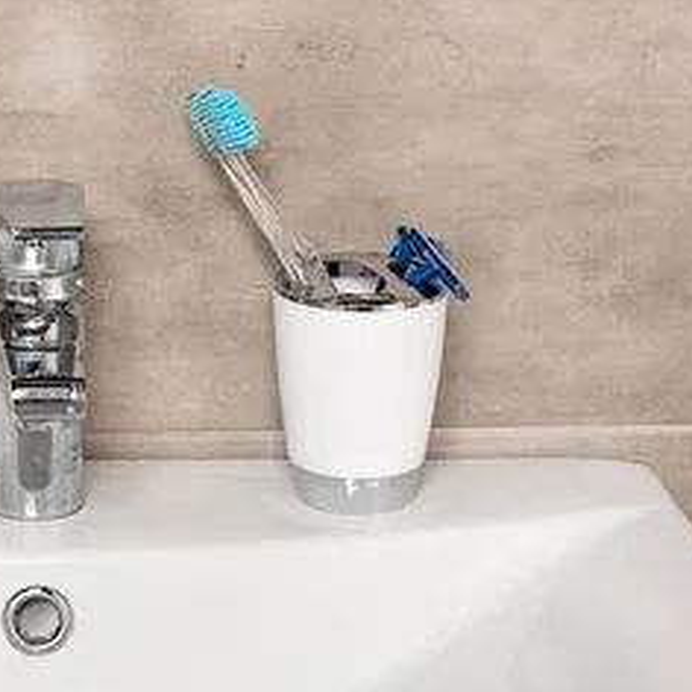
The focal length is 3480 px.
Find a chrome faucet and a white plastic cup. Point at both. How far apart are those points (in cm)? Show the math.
Chrome faucet: pixel (36, 347), depth ≈ 154.6 cm
White plastic cup: pixel (359, 400), depth ≈ 155.7 cm
Difference in the image plane ≈ 14.6 cm
Depth difference = 155.7 - 154.6 = 1.1 cm
Distance = sqrt(difference in the image plane^2 + depth difference^2) = sqrt(14.6^2 + 1.1^2) = 14.6 cm
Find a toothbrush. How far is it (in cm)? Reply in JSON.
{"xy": [250, 189], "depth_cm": 158.7}
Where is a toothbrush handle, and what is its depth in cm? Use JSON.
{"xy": [277, 227], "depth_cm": 157.9}
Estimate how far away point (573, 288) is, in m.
1.645
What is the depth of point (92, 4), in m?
1.593
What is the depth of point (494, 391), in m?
1.660
